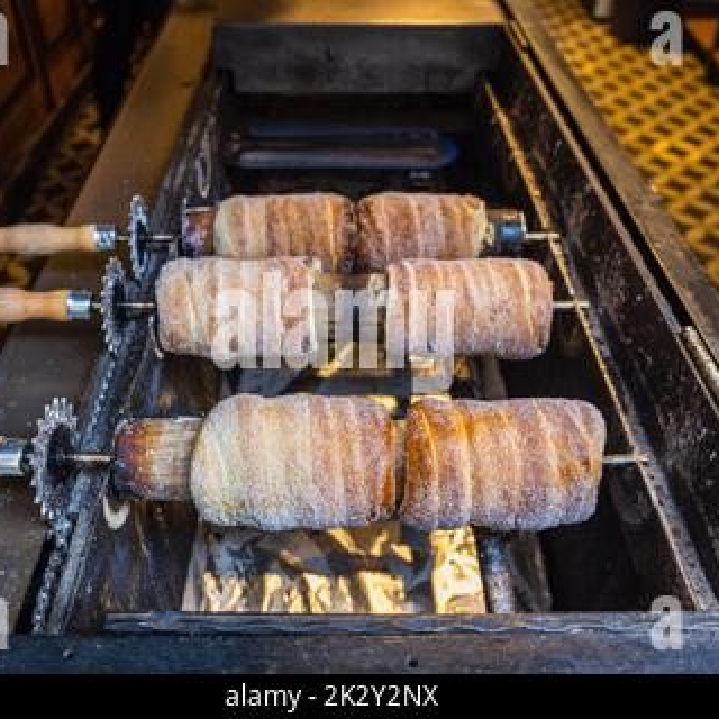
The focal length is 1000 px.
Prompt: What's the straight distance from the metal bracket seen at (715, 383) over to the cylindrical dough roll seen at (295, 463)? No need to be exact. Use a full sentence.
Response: The segment joining the metal bracket seen at (715, 383) and the cylindrical dough roll seen at (295, 463) has a length of 27 cm.

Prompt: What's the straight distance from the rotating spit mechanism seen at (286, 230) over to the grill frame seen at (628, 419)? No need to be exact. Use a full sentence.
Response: The segment joining the rotating spit mechanism seen at (286, 230) and the grill frame seen at (628, 419) has a length of 30 cm.

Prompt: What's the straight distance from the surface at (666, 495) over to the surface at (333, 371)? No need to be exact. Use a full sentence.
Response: The segment joining the surface at (666, 495) and the surface at (333, 371) has a length of 44 cm.

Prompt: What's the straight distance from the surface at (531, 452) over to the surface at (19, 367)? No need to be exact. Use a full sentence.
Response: The segment joining the surface at (531, 452) and the surface at (19, 367) has a length of 36 cm.

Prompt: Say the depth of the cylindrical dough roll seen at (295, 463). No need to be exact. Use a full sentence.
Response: The camera is separated from the cylindrical dough roll seen at (295, 463) by 60 cm.

